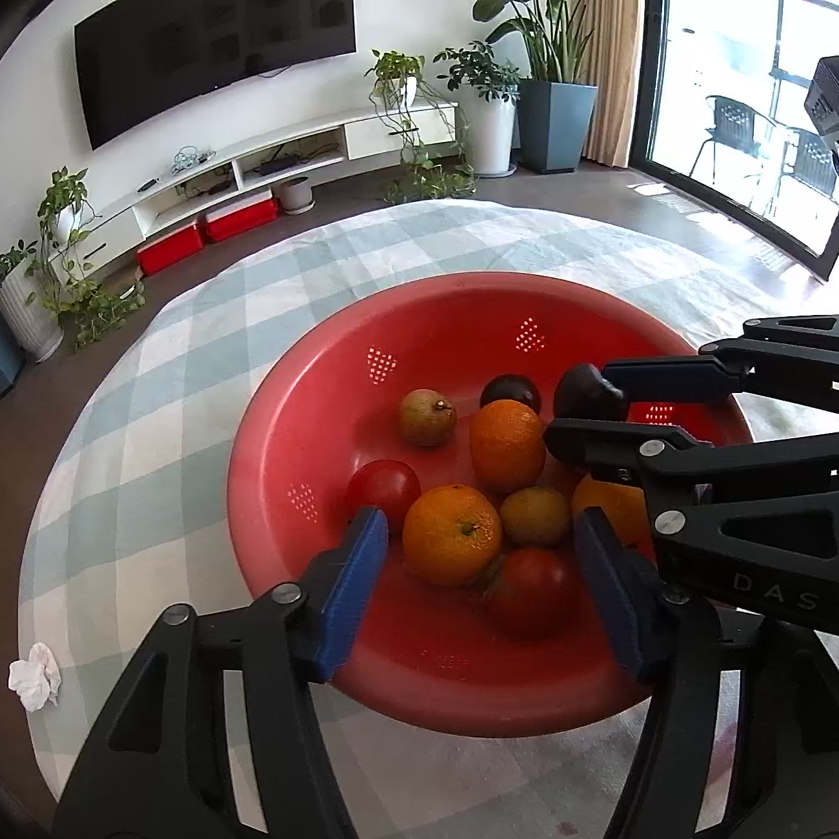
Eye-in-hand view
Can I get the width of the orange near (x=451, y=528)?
3.7 cm
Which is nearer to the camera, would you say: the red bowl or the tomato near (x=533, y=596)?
the red bowl
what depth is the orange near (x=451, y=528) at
13.4 cm
